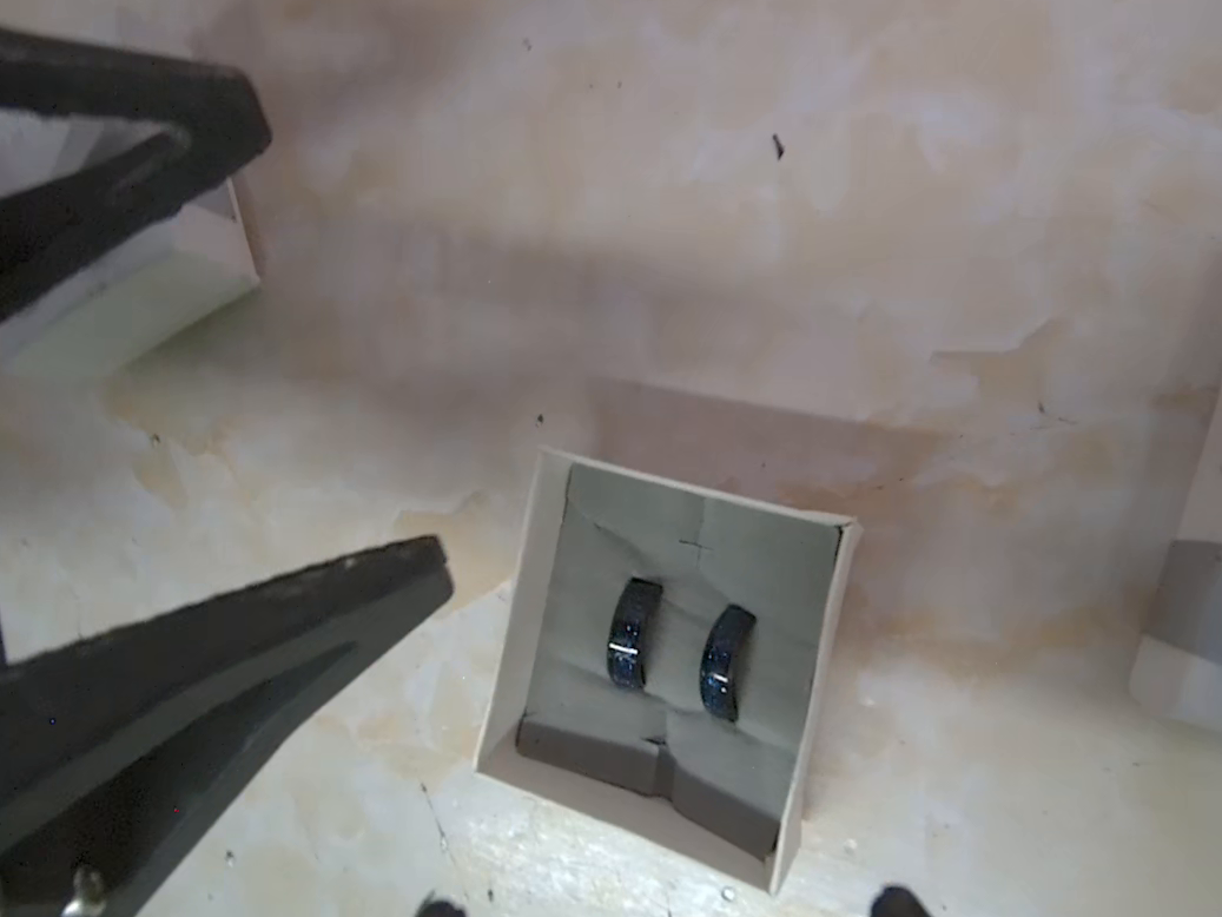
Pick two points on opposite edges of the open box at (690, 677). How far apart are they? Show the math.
Real size ≈ 7.9 cm
Endpoints: (504, 640), (820, 703)
Size in pixels = √((820 - 504)² + (703 - 640)²) = 322 px
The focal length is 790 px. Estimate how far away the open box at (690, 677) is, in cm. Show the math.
Distance from the camera = focal length · real size / size in pixels = 790 · 7.9 / 322 = 19.4 cm
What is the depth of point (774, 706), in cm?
18.9
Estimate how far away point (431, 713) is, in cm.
22.2
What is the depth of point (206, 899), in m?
0.243
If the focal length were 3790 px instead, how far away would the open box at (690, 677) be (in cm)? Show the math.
Distance from the camera = focal length · real size / size in pixels = 3790 · 7.9 / 322 = 93.0 cm
